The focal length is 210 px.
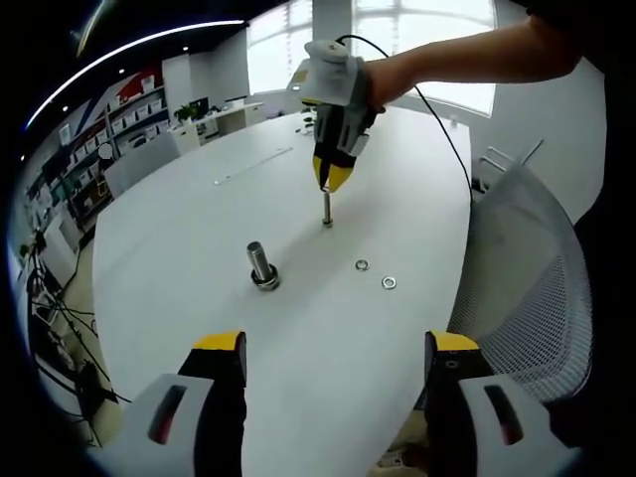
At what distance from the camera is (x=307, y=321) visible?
232 mm

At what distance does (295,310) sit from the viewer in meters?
0.243

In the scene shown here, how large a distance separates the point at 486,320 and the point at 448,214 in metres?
0.247

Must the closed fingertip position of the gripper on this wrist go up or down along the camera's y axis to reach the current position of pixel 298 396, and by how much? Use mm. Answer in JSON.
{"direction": "down", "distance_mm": 93}

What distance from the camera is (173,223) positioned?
38.5cm

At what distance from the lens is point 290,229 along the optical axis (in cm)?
35.3

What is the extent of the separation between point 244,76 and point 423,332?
15.052 ft

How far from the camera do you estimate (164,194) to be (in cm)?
50.5

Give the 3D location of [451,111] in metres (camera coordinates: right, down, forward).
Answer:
(1.411, -1.521, 1.772)

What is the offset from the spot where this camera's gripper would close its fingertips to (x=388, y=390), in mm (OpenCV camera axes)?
(56, 90, 54)

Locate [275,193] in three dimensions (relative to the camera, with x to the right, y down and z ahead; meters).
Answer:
(-0.118, -0.111, 0.445)

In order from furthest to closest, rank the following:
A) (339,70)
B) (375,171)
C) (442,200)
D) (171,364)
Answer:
(375,171), (442,200), (171,364), (339,70)

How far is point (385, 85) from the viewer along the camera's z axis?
0.192m

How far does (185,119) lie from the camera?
2.069 metres

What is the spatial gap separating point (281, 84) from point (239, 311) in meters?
3.975

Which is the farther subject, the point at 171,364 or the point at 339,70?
the point at 171,364

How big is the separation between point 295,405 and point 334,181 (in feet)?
0.901

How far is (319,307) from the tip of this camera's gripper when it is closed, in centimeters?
13.2

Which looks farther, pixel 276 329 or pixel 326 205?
pixel 326 205

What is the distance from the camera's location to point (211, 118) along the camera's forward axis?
2.148 meters

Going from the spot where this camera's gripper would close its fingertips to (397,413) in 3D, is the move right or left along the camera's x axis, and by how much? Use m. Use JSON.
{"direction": "right", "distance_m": 0.064}

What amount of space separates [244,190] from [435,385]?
1.658ft

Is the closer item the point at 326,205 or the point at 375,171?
the point at 326,205

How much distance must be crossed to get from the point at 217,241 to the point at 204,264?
54mm

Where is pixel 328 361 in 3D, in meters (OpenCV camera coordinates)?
(-0.001, 0.123, 0.197)

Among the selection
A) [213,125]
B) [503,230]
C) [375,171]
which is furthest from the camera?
[213,125]

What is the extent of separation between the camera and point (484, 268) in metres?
0.269
